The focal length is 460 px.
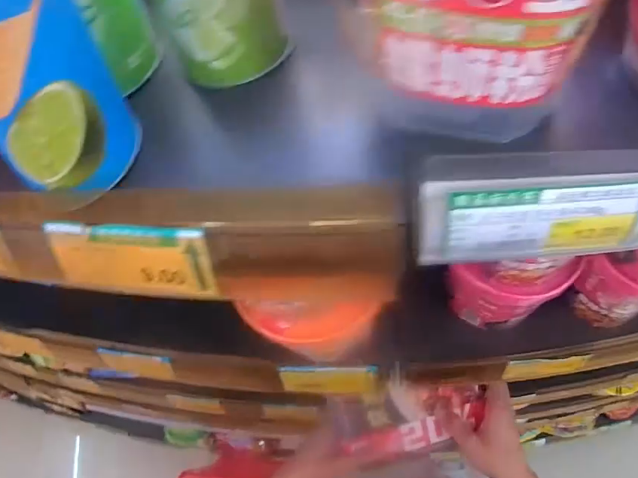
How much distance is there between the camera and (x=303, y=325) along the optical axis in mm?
306

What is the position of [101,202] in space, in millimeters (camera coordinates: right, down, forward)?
(-106, -14, 207)

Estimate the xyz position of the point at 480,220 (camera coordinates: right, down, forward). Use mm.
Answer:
(59, -6, 162)

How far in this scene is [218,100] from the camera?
0.780 ft

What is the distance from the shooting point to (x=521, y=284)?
30.9 centimetres

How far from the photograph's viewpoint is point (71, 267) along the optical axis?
0.705 feet

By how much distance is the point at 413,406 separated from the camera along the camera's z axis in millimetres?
494

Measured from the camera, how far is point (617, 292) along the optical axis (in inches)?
12.47

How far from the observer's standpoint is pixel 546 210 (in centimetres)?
15.6

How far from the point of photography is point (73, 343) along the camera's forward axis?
0.447m

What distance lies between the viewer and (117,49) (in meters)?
0.213
